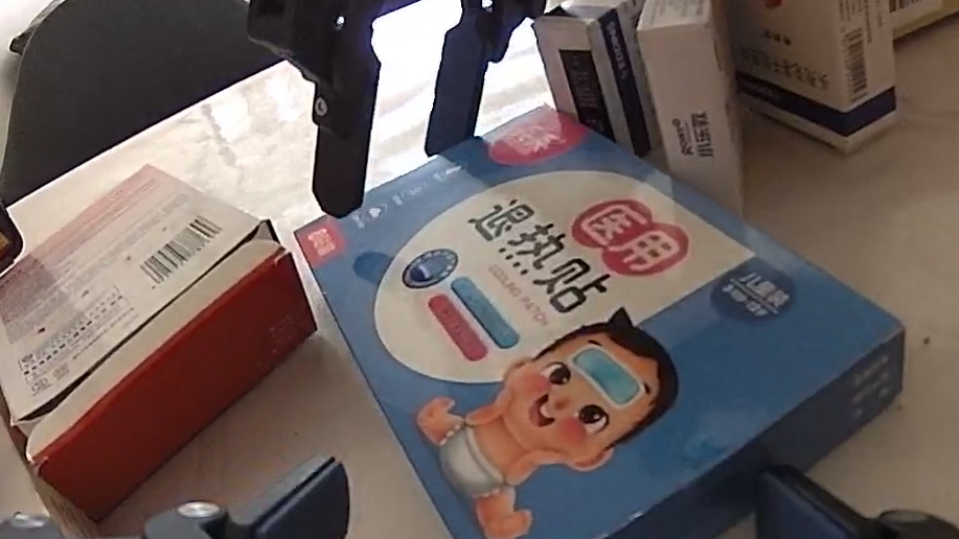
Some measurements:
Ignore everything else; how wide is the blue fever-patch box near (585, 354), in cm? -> 10.2cm wide.
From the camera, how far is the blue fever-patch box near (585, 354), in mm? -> The camera is 177mm from the blue fever-patch box near (585, 354).
